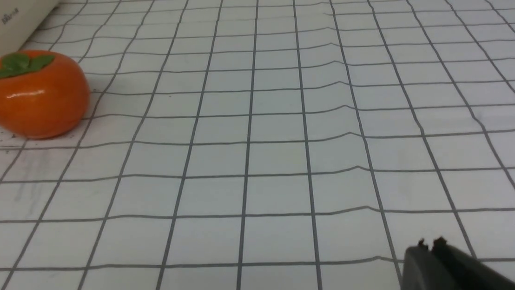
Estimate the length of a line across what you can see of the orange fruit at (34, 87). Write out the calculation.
Real span ~ 7.8 cm
Edge pixels: (34, 50), (34, 138)
Span in pixels = 138 - 50 = 88 px
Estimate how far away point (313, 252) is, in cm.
26.3
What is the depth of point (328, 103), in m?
0.382
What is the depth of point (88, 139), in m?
0.363
